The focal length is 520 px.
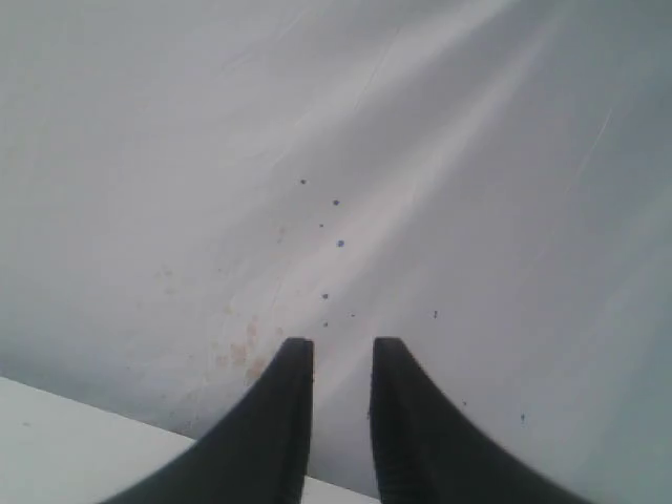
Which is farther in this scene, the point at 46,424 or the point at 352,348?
the point at 352,348

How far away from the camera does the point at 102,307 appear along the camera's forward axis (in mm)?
759

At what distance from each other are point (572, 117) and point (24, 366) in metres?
0.87

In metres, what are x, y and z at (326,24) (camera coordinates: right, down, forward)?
(-0.012, -0.283, 0.719)

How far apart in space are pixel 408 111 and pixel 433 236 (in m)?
0.18

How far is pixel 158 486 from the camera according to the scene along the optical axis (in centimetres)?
6.2

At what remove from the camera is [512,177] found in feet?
2.48

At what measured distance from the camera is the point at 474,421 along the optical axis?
30.36 inches

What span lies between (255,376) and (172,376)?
12.1cm

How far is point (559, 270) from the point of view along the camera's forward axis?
30.11 inches

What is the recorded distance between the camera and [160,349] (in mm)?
764

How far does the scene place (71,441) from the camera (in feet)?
2.04

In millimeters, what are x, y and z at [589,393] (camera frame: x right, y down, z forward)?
(377, 243, 772)

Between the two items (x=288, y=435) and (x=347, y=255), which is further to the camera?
(x=347, y=255)

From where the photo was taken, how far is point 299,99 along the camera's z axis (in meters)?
0.75

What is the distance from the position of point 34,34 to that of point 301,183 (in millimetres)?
425

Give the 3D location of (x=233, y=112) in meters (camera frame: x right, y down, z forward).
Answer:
(-0.146, -0.167, 0.747)

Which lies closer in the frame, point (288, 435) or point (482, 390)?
point (288, 435)

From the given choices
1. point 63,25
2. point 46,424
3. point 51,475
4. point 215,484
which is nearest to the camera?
point 215,484

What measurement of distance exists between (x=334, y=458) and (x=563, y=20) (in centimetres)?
71.5

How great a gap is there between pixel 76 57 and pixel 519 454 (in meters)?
0.86

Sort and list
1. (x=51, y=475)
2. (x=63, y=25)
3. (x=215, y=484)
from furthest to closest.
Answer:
(x=63, y=25), (x=51, y=475), (x=215, y=484)

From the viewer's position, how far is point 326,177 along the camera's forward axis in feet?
2.49
